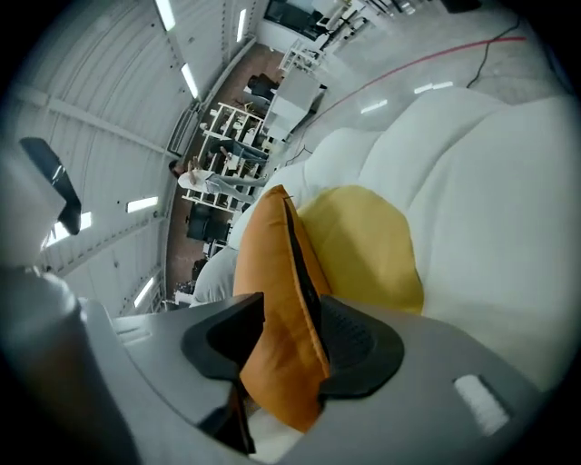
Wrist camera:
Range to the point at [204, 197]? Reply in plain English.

I'd say 3.73 m.

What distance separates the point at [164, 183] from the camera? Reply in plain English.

That's 3.21 m.

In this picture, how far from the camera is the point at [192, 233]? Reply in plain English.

Estimated at 3.90 m.

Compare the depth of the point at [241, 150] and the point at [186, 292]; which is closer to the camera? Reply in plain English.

It looks like the point at [186, 292] is nearer.

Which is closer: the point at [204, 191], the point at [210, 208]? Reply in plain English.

The point at [204, 191], by the look of it.

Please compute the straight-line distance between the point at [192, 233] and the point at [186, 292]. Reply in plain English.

Straight line: 2.38 m.

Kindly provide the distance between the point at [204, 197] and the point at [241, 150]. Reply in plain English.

1.89 m

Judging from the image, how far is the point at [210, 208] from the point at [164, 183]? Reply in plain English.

1.64 m or so.

